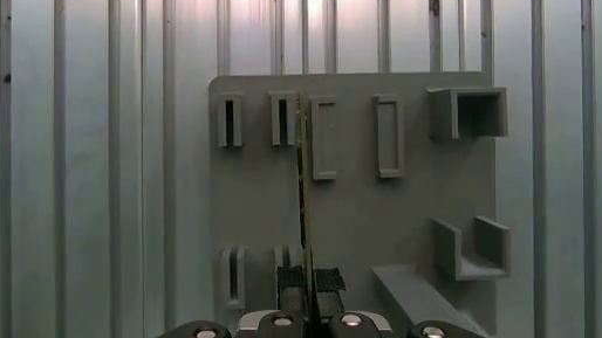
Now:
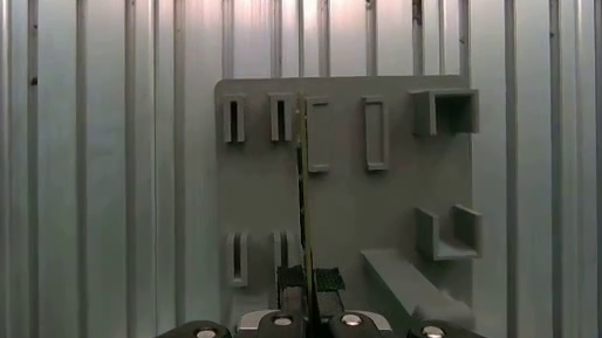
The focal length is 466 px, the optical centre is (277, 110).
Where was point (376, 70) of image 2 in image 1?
[389, 66]
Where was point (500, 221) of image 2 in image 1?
[527, 234]
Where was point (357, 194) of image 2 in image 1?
[368, 205]
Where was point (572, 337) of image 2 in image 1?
out of view
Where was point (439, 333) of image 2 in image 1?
on the gripper
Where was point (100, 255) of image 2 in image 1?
[80, 273]
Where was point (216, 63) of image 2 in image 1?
[210, 58]
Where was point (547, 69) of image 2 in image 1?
[578, 65]
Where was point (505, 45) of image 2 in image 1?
[531, 38]
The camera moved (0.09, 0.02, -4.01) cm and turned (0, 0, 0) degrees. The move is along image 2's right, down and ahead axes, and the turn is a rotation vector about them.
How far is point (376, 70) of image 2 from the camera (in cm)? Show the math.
Match in image 1: (389, 66)
Lens distortion: small
Corrected for the turn = (389, 66) rotated by (0, 0, 0) degrees = (389, 66)
Shift in x = 389 - 376 = 13 px
Pixels from centre = 389 - 277 = 112 px
Depth = (focal length * move right - pixels from centre * move ahead) / shift = (466 * 0.09 - 112 * (-4.01)) / 13 = (41.94 - (-449.12)) / 13 = 491.06 / 13 = 37.8 cm
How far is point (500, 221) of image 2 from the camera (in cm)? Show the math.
Match in image 1: (527, 234)
Lens distortion: small
Corrected for the turn = (527, 234) rotated by (0, 0, 0) degrees = (527, 234)
Shift in x = 527 - 500 = 27 px
Pixels from centre = 527 - 277 = 250 px
Depth = (focal length * move right - pixels from centre * move ahead) / shift = (466 * 0.09 - 250 * (-4.01)) / 27 = (41.94 - (-1002.5)) / 27 = 1044.44 / 27 = 38.7 cm
